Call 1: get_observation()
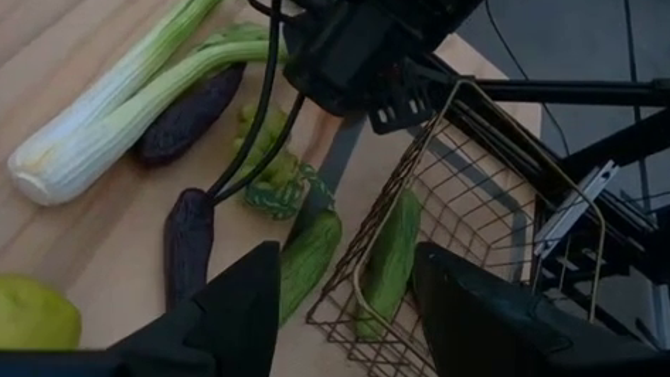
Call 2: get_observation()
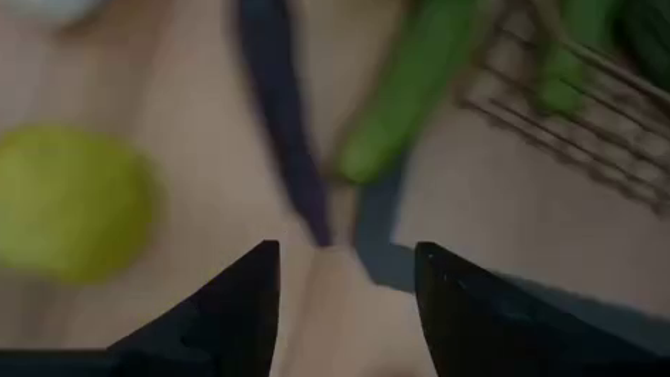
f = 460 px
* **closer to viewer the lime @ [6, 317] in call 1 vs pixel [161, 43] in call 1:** lime @ [6, 317] in call 1
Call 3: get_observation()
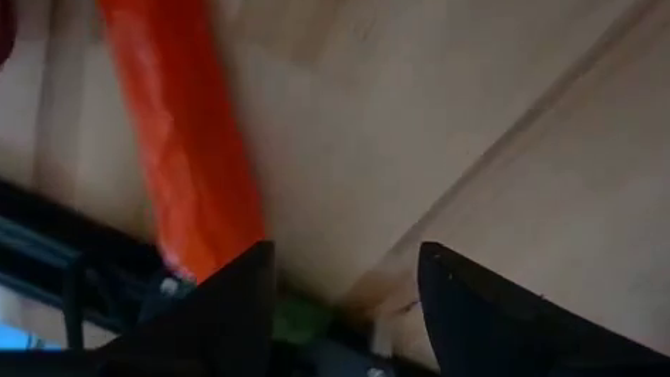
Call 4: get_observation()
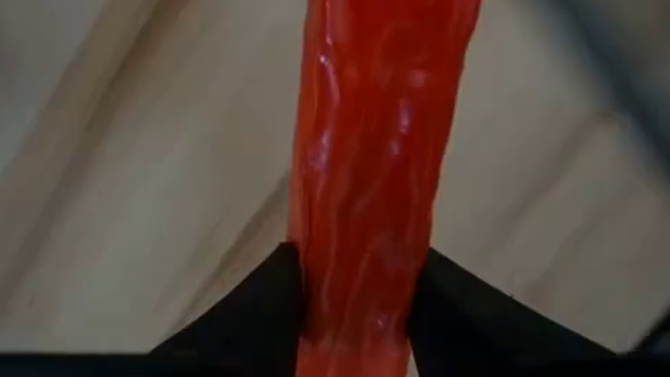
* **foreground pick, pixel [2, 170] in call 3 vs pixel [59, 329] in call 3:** pixel [2, 170] in call 3
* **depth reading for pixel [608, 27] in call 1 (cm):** 358
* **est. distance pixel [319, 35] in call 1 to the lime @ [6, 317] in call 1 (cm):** 24
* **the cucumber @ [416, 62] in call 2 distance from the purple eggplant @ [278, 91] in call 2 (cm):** 8
